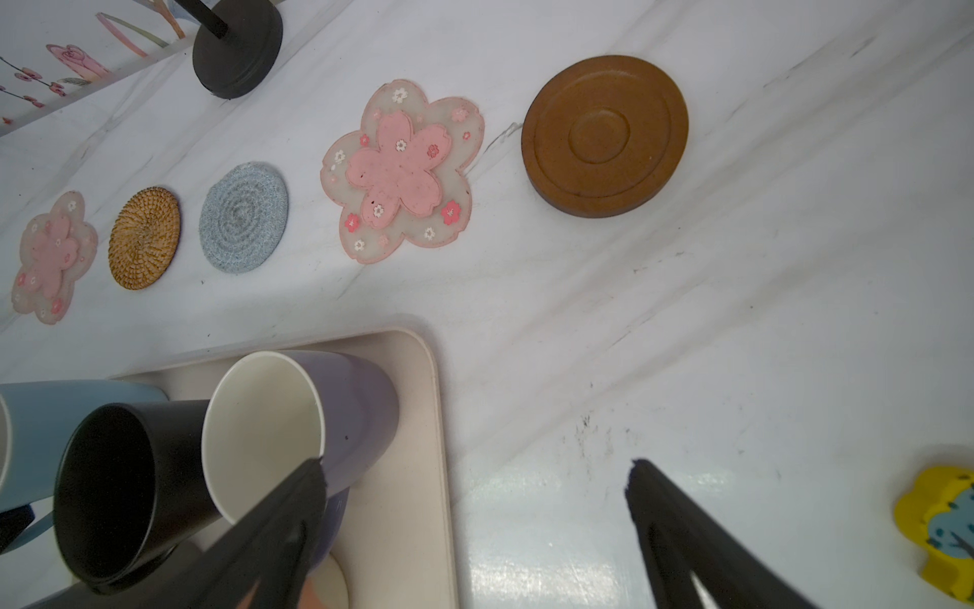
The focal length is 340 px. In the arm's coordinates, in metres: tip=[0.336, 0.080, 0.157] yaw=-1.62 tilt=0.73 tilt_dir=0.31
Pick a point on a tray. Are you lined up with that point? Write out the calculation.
Tray: pixel (393, 546)
Going straight down, the gripper lands at: (534, 412)
Error right in the picture ≈ -0.103 m
Error up in the picture ≈ -0.088 m
Picture right, in the arm's axes = (cos(yaw), sin(yaw)) = (cos(-1.62), sin(-1.62)) = (-0.049, -0.999)
Picture up, in the arm's axes = (-sin(yaw), cos(yaw)) = (0.999, -0.049)
Move = error right · picture right + error up · picture up = -0.103 · (-0.049, -0.999) + (-0.088) · (0.999, -0.049) = (-0.083, 0.107) m
Goal = tip + move = (0.336, 0.080) + (-0.083, 0.107) = (0.253, 0.187) m
Distance to move = √((-0.083)² + 0.107²) = 0.135 m
Lined up (within 0.02 m)? 0.135 ≥ 0.02, so no
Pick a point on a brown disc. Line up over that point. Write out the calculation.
Brown disc: pixel (606, 125)
Going straight down, the gripper lands at: (534, 412)
Error right in the picture ≈ 0.060 m
Error up in the picture ≈ 0.183 m
Picture right, in the arm's axes = (cos(yaw), sin(yaw)) = (cos(-1.62), sin(-1.62)) = (-0.049, -0.999)
Picture up, in the arm's axes = (-sin(yaw), cos(yaw)) = (0.999, -0.049)
Move = error right · picture right + error up · picture up = 0.060 · (-0.049, -0.999) + 0.183 · (0.999, -0.049) = (0.180, -0.069) m
Goal = tip + move = (0.336, 0.080) + (0.180, -0.069) = (0.516, 0.011) m
Distance to move = √(0.180² + (-0.069)²) = 0.193 m
Lined up to begin with (within 0.02 m)? 0.193 ≥ 0.02, so no
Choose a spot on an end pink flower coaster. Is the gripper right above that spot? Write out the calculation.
End pink flower coaster: pixel (393, 178)
Going straight down, the gripper lands at: (534, 412)
Error right in the picture ≈ -0.111 m
Error up in the picture ≈ 0.175 m
Picture right, in the arm's axes = (cos(yaw), sin(yaw)) = (cos(-1.62), sin(-1.62)) = (-0.049, -0.999)
Picture up, in the arm's axes = (-sin(yaw), cos(yaw)) = (0.999, -0.049)
Move = error right · picture right + error up · picture up = -0.111 · (-0.049, -0.999) + 0.175 · (0.999, -0.049) = (0.180, 0.102) m
Goal = tip + move = (0.336, 0.080) + (0.180, 0.102) = (0.516, 0.182) m
Distance to move = √(0.180² + 0.102²) = 0.207 m
Lined up (within 0.02 m)? 0.207 ≥ 0.02, so no
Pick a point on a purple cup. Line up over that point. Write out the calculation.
Purple cup: pixel (296, 404)
Going straight down, the gripper lands at: (534, 412)
Error right in the picture ≈ -0.169 m
Error up in the picture ≈ 0.004 m
Picture right, in the arm's axes = (cos(yaw), sin(yaw)) = (cos(-1.62), sin(-1.62)) = (-0.049, -0.999)
Picture up, in the arm's axes = (-sin(yaw), cos(yaw)) = (0.999, -0.049)
Move = error right · picture right + error up · picture up = -0.169 · (-0.049, -0.999) + 0.004 · (0.999, -0.049) = (0.012, 0.169) m
Goal = tip + move = (0.336, 0.080) + (0.012, 0.169) = (0.348, 0.249) m
Distance to move = √(0.012² + 0.169²) = 0.169 m
Lined up to begin with (within 0.02 m)? 0.169 ≥ 0.02, so no
